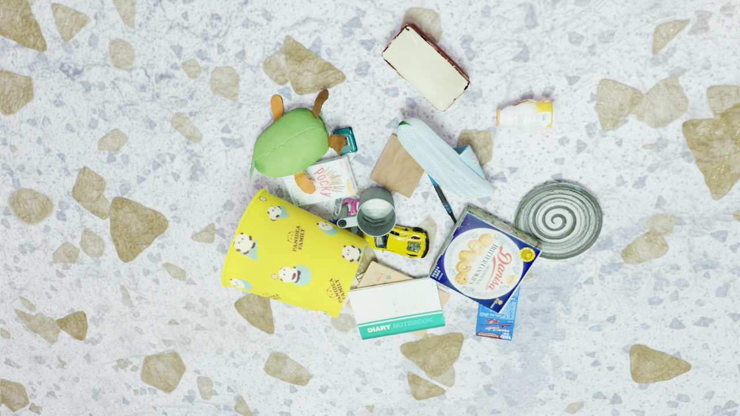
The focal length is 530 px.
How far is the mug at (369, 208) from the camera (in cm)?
113.5
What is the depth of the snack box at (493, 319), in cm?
122.7
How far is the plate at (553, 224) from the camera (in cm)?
111.9
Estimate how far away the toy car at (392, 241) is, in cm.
119.7
